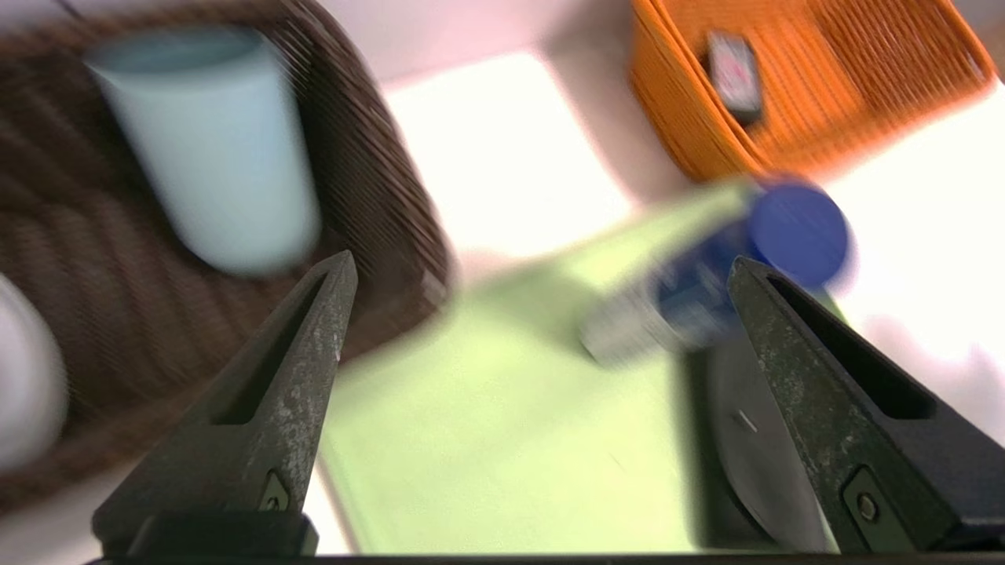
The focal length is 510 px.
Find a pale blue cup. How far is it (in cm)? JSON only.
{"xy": [193, 83], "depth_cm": 22.4}
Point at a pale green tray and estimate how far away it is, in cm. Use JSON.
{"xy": [504, 448], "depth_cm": 31.4}
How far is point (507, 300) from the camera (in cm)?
34.6
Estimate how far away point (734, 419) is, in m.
0.32
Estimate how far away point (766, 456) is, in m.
0.31
